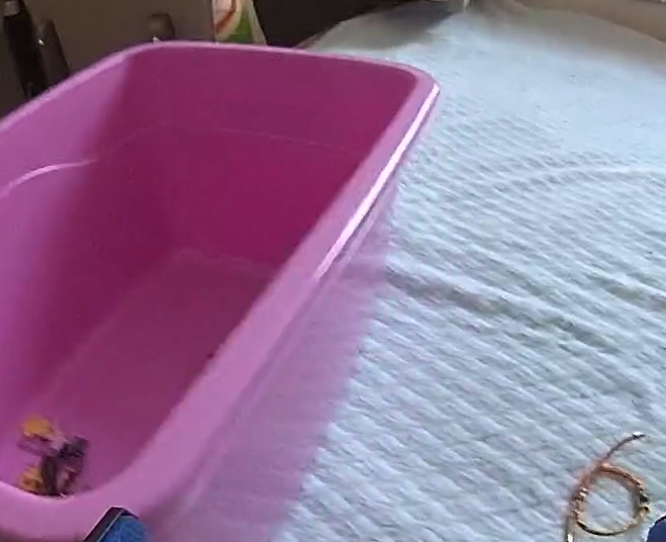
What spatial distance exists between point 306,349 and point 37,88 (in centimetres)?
113.1

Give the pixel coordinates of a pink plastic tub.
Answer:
[236,312]

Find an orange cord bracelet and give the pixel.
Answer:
[607,502]

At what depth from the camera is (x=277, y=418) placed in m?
0.266

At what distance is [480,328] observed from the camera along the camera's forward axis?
1.513 ft

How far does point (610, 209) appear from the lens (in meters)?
0.587

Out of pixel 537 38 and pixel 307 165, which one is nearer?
pixel 307 165

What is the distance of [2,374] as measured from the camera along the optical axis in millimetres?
372

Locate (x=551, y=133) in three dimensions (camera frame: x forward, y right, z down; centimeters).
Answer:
(72.3, 26.5, -17.4)

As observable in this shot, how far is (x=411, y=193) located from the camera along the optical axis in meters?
0.609

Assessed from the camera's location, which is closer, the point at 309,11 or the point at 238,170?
the point at 238,170

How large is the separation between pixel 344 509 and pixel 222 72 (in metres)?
0.314

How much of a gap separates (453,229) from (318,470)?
0.917 ft

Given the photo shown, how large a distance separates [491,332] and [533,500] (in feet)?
0.483

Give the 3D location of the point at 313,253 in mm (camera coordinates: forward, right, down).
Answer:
(229, -7, -7)

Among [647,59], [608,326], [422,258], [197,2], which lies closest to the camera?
[608,326]

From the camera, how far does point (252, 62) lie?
1.405ft

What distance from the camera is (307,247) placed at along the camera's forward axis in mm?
233

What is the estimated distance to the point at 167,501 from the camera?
0.150 m
